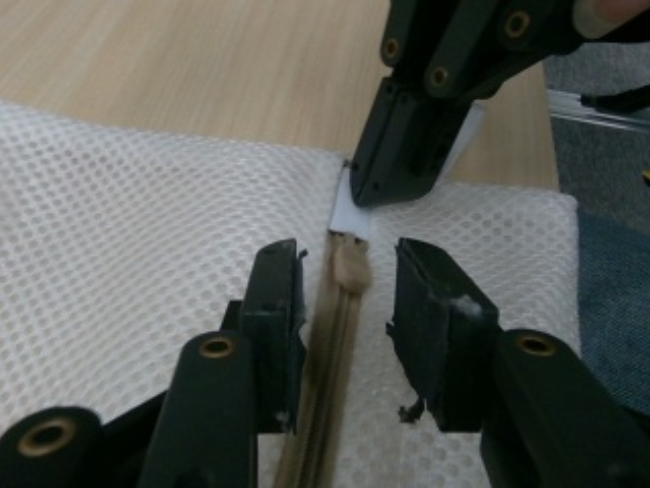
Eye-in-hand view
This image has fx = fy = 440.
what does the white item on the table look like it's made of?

It looks like a white mesh fabric.

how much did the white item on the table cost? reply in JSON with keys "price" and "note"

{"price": null, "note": "can't tell the price from the photo"}

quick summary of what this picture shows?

Black gripper jaws are on either side of a tan zipper on white mesh fabric, with another black gripper at the zipper's far end, on a light wood-look table.

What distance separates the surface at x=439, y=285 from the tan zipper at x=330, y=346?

4.2 cm

